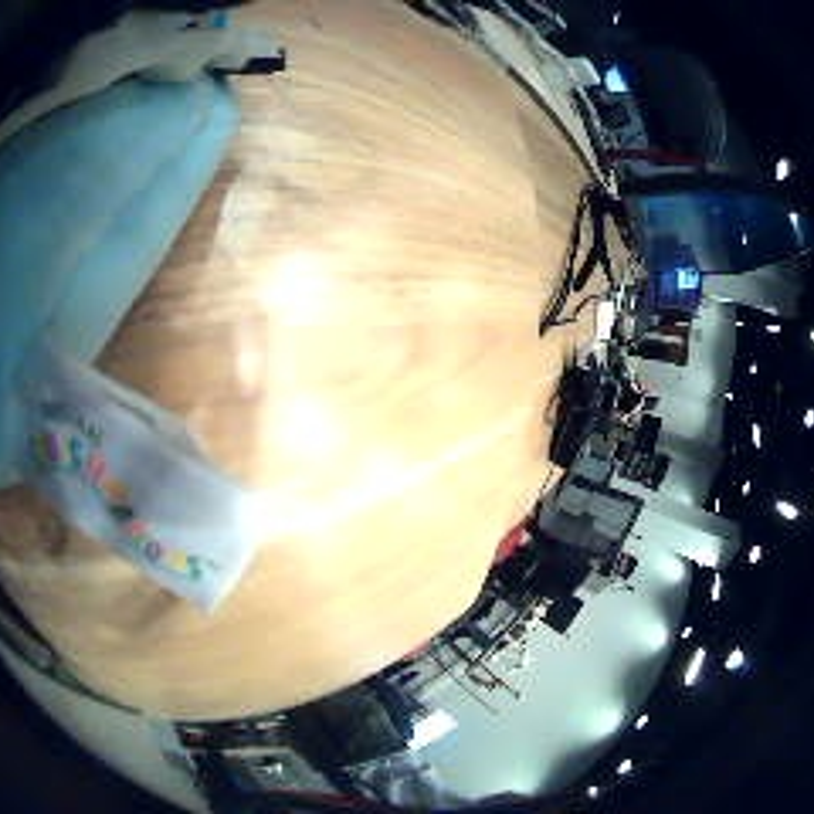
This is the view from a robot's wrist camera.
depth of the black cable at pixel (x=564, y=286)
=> It's about 28.7 centimeters away.
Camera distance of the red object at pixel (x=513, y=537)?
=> The red object at pixel (x=513, y=537) sits about 102.6 centimeters away.
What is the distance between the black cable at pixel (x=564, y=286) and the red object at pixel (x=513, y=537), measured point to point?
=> The distance is about 128.4 centimeters.
